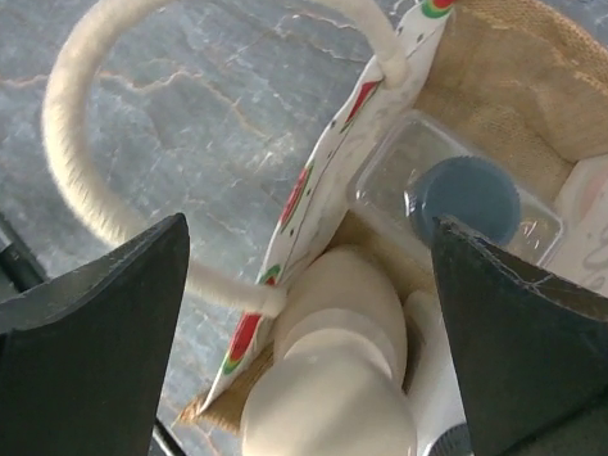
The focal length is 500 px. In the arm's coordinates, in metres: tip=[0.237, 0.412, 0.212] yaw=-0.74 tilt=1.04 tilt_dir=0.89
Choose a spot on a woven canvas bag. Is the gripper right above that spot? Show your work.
Woven canvas bag: at (545, 84)
Spot straight below the gripper: (332, 240)
Offset right in the picture ≈ 0.110 m
Offset up in the picture ≈ 0.076 m
Picture right, in the arm's axes = (cos(yaw), sin(yaw)) = (cos(-0.74), sin(-0.74)) = (0.738, -0.674)
Picture up, in the arm's axes = (-sin(yaw), cos(yaw)) = (0.674, 0.738)
Move = offset right × picture right + offset up × picture up = 0.110 × (0.738, -0.674) + 0.076 × (0.674, 0.738) = (0.132, -0.018) m
New position = tip + move = (0.237, 0.412) + (0.132, -0.018) = (0.369, 0.394) m
Length of the move = √(0.132² + (-0.018)²) = 0.133 m
Lined up (within 0.02 m)? 0.133 ≥ 0.02, so no
